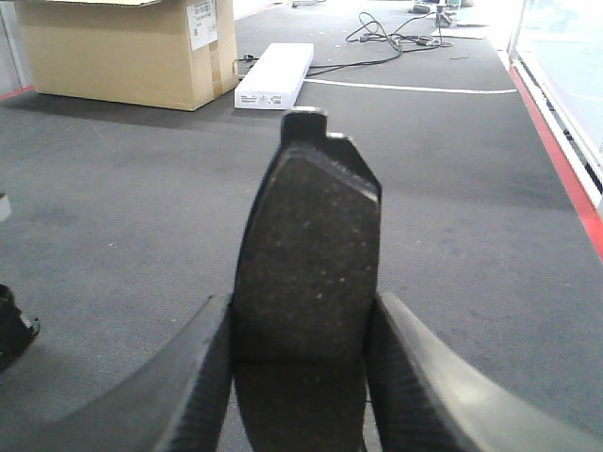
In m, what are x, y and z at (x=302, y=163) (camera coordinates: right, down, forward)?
(0.001, -0.012, 0.113)

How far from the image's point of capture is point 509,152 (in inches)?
34.63

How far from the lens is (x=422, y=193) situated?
0.738 m

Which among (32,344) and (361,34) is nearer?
(32,344)

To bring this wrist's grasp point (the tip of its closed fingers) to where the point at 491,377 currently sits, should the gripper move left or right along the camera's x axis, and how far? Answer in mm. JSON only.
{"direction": "right", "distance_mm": 173}

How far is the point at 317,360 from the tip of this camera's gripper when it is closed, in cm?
1.3

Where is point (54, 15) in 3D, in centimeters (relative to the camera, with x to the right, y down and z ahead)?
(-56.1, -44.8, 107.5)

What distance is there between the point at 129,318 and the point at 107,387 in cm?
8.7

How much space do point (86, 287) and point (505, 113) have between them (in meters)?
0.942

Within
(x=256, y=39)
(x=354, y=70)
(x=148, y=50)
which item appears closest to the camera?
(x=148, y=50)

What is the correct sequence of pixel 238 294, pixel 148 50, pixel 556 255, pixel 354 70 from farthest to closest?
pixel 354 70, pixel 148 50, pixel 556 255, pixel 238 294

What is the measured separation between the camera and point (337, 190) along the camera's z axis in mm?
115

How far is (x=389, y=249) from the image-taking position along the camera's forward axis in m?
0.602

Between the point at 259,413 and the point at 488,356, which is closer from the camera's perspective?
the point at 259,413

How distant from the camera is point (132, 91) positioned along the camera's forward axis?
111.4cm

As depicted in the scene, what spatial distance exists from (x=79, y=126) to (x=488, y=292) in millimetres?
877

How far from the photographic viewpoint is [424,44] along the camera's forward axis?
1.783 meters

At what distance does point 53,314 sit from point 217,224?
0.233 meters

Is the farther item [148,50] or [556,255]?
[148,50]

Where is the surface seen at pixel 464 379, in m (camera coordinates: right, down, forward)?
(0.028, 0.028, 0.079)

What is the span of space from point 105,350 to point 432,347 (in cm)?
43.5

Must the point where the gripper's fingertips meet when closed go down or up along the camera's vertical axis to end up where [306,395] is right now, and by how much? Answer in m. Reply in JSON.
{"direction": "down", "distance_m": 0.022}

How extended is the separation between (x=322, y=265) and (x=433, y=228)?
558 millimetres

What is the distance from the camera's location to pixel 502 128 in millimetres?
988

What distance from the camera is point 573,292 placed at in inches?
20.75

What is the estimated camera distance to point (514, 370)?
43.0cm

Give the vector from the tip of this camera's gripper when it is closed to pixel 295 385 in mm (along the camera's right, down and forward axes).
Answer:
(-1, 19, 11)
